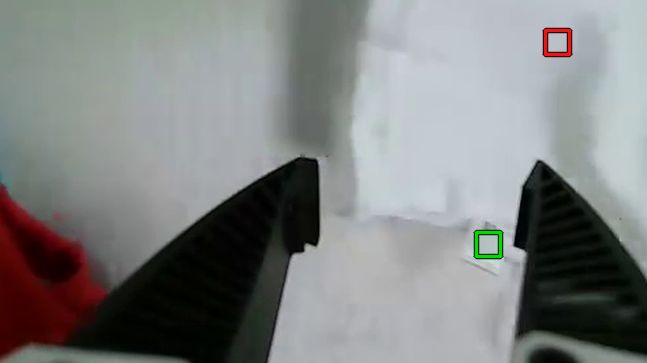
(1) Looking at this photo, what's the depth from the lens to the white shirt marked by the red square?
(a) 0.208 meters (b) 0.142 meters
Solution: a
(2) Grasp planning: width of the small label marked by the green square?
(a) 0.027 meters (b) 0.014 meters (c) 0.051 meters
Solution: b
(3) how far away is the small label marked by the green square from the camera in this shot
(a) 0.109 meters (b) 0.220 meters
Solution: b
